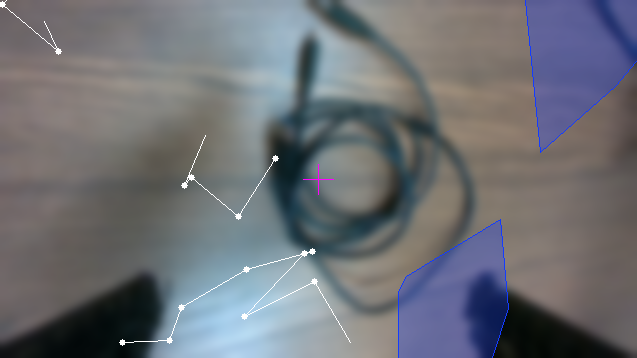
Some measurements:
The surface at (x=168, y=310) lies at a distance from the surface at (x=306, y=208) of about 0.126 m.
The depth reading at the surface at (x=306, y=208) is 0.245 m.
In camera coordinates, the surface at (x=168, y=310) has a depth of 0.236 m.
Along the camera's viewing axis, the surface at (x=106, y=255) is 0.217 m out.
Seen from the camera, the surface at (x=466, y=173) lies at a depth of 0.269 m.
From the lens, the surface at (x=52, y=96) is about 0.190 m away.
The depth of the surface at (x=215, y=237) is 0.233 m.
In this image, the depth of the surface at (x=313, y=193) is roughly 0.233 m.
